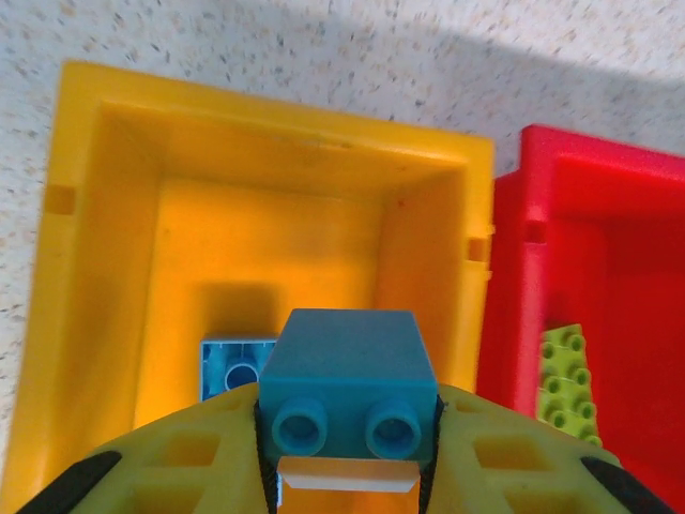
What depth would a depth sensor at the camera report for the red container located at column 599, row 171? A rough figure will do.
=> 14cm.
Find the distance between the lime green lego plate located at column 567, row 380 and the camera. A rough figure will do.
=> 19cm.
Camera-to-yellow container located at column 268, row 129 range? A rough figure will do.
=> 11cm.
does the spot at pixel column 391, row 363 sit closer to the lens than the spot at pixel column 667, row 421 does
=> Yes.
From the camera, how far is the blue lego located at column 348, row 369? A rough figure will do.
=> 8cm.
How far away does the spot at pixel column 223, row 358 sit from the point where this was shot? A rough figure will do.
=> 16cm.
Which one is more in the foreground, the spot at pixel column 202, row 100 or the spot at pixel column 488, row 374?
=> The spot at pixel column 202, row 100.
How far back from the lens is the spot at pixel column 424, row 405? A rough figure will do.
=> 7cm.
